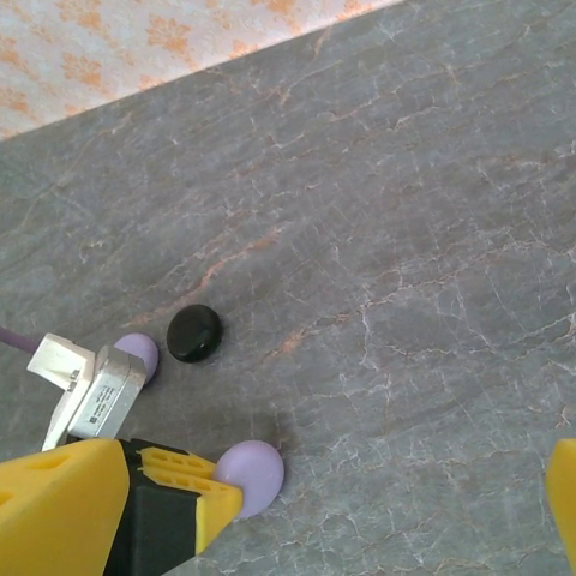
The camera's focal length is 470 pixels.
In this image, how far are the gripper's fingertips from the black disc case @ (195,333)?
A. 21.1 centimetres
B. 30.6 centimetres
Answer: B.
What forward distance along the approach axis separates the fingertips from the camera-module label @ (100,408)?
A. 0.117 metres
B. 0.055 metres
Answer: A.
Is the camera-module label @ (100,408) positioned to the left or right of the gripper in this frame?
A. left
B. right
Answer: A.
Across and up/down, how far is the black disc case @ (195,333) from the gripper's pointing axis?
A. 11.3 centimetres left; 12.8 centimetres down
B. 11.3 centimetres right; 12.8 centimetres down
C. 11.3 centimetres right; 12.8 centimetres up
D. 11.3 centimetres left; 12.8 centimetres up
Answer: A.
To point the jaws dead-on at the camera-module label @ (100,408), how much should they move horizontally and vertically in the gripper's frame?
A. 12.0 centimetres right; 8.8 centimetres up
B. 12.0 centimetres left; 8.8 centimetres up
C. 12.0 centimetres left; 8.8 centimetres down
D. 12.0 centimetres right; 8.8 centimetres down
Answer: C.
